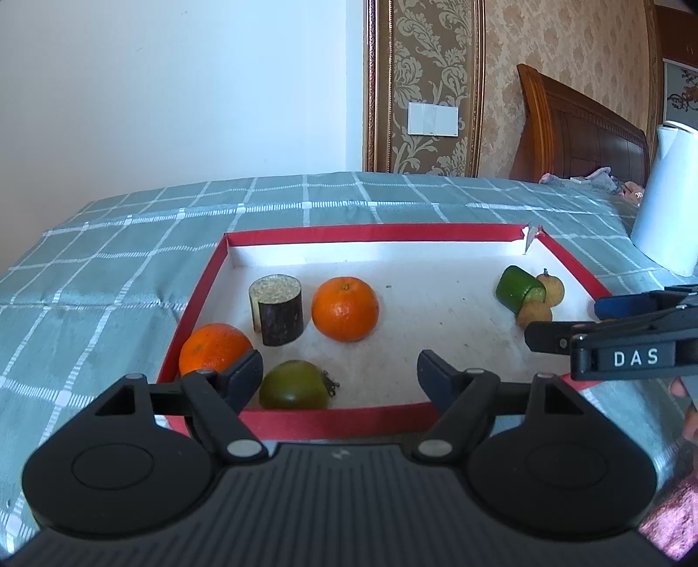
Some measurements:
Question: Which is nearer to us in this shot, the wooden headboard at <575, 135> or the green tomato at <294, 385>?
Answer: the green tomato

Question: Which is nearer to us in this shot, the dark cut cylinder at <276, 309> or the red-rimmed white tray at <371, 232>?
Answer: the dark cut cylinder

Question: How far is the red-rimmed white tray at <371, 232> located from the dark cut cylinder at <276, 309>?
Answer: 13.5 centimetres

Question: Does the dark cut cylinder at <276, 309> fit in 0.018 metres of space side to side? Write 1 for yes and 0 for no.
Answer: 0

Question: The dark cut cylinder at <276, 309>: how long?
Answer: 4.8 centimetres

